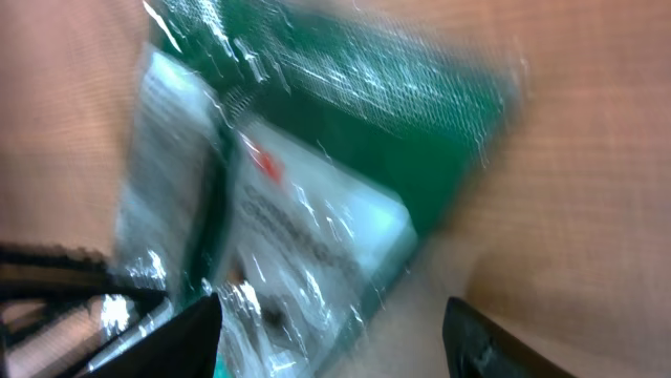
[request] Okay, the surface at <369, 239> versus the surface at <99, 106>: which one's closer to the camera? Use a full sentence.
[reply] Looking at the surface at <369, 239> and the surface at <99, 106>, the camera sits closer to the surface at <369, 239>.
[request] Find the depth of the surface at <370, 244>. Give it in mm. Use a full sentence.
[reply] In this image, the depth of the surface at <370, 244> is roughly 112 millimeters.
[request] camera to the surface at <417, 99> distance pls
Give it in mm. Use a full sentence.
[reply] The surface at <417, 99> lies at roughly 96 millimeters from the camera.
[request] Is the surface at <89, 17> nearer to the camera than the surface at <403, 360>, or the other way round? Use a full sentence.
[reply] Between the surface at <403, 360> and the surface at <89, 17>, the one closer to the camera is the surface at <403, 360>.
[request] Using depth, how far is the surface at <403, 360> from the surface at <89, 17>? Give it in mm. Use a full sentence.
[reply] The distance separating the surface at <403, 360> and the surface at <89, 17> is roughly 213 millimeters.
[request] Is the surface at <439, 275> nearer than 70 millimeters to the camera or not?
[reply] no
[request] Straight-line distance, the surface at <370, 244> to the surface at <417, 99>? Give it in mm. Use a full sentence.
[reply] The estimated distance from the surface at <417, 99> to the surface at <370, 244> is 48 millimeters.
